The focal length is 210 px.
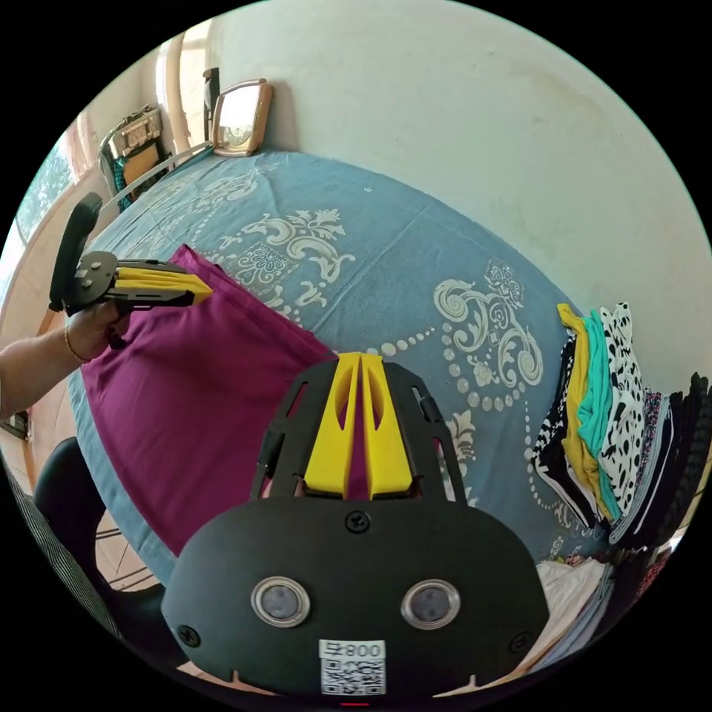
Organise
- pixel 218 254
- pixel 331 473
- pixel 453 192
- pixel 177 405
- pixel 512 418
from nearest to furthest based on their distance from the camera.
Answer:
pixel 331 473
pixel 177 405
pixel 512 418
pixel 218 254
pixel 453 192

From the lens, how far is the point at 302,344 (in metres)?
0.26

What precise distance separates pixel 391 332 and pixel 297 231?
0.27 metres

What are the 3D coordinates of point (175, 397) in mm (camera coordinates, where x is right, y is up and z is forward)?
(-244, -48, 210)

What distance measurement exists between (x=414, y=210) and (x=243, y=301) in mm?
424

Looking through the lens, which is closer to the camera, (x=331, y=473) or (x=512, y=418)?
(x=331, y=473)

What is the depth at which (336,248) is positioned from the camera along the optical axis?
1.096ft

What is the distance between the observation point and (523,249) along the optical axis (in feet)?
1.33

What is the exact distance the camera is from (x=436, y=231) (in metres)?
0.38

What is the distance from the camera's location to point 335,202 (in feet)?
1.28

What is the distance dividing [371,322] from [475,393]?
178mm

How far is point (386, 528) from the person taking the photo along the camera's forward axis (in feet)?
0.14

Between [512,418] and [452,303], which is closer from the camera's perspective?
[512,418]

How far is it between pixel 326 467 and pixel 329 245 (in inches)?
14.35

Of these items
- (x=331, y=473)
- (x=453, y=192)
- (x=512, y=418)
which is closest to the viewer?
(x=331, y=473)

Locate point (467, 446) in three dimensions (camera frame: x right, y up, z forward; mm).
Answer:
(140, -109, 232)

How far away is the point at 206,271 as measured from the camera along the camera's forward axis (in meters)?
0.28

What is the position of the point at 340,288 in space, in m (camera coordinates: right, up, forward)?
(-0.028, 0.110, 0.304)

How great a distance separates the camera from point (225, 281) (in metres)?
0.28

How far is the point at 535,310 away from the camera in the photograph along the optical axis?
1.128 ft

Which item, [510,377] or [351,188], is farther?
[351,188]

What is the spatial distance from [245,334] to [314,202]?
0.36 metres

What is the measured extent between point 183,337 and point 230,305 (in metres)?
0.09
